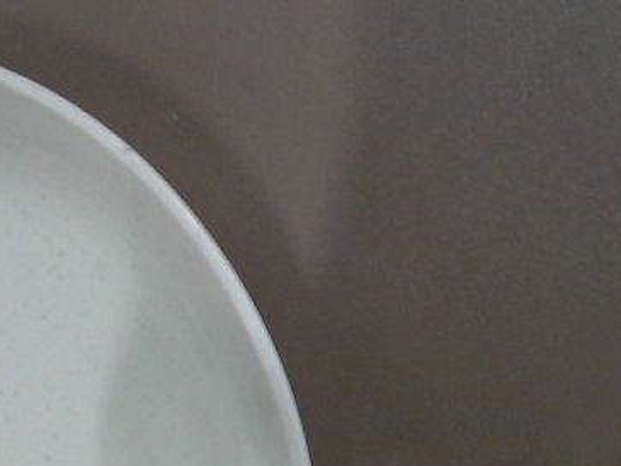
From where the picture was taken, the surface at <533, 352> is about 0.160 m away.
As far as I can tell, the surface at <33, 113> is 0.156 m from the camera.
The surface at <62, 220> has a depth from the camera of 0.172 m.
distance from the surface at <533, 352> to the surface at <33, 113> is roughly 0.111 m
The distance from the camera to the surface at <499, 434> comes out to 0.161 m.
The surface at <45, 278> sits 0.176 m from the camera.
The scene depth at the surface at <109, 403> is 0.173 m.
